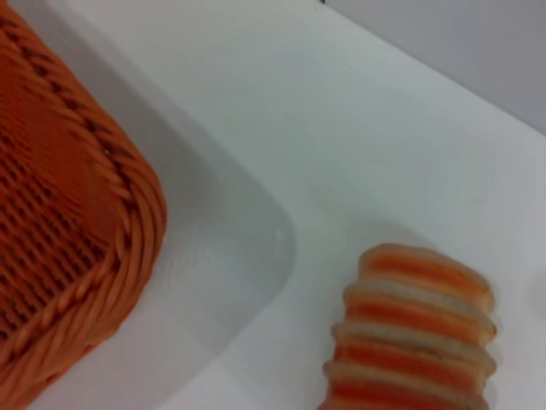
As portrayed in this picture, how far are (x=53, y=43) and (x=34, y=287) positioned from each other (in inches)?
6.14

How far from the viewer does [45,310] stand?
0.504 feet

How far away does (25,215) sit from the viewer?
0.270 m

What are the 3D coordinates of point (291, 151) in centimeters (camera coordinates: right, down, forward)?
(0.7, -2.8, 26.8)

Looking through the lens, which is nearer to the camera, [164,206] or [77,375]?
[164,206]

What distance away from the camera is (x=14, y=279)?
0.250m

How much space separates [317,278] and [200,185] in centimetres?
7.8

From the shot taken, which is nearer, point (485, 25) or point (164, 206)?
point (164, 206)

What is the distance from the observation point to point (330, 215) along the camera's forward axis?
0.251 meters

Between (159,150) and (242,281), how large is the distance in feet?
0.287

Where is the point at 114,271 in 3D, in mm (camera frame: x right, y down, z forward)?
(-49, 20, 157)

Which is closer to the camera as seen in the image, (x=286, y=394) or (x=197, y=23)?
(x=286, y=394)

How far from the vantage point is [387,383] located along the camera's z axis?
193 mm

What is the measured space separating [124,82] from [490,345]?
23.4 cm

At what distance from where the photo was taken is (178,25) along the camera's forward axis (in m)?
0.311

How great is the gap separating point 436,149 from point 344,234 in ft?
0.211

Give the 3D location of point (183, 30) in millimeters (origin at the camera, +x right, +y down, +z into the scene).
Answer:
(-56, -105, 309)

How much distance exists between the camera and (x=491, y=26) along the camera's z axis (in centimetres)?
23.2

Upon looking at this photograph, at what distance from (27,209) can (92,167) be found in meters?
0.109

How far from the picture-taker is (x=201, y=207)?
10.31 inches

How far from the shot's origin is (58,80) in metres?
0.194
